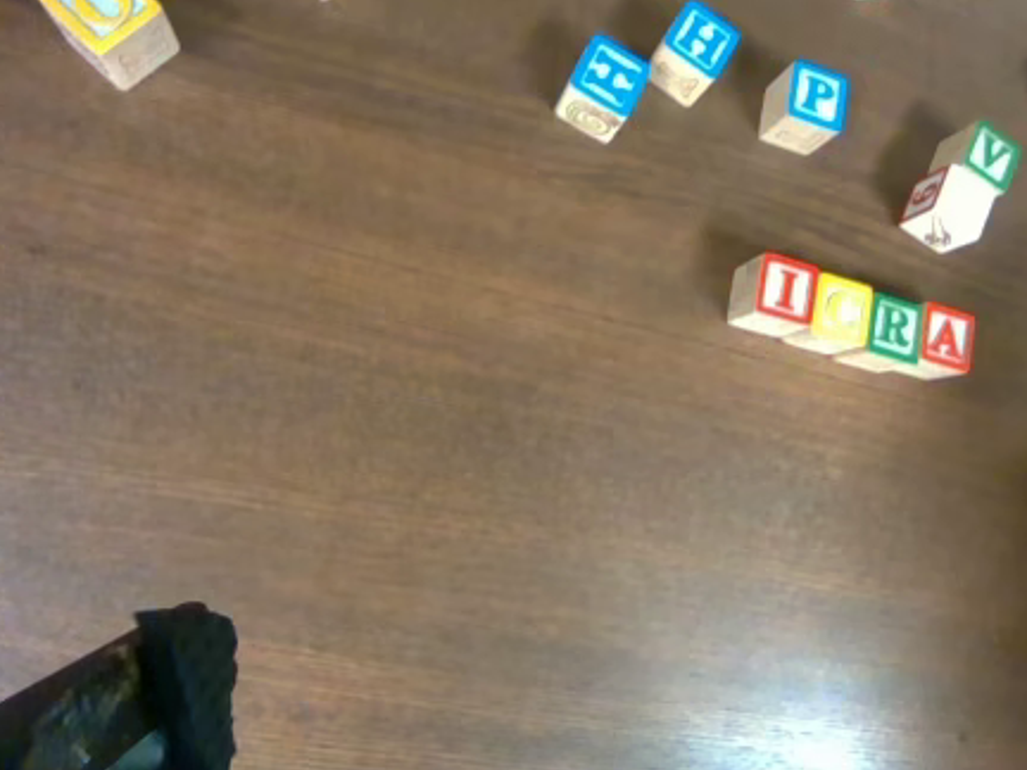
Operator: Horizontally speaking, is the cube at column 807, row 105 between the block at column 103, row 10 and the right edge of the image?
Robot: yes
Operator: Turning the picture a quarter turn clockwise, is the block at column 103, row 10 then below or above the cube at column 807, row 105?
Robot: above
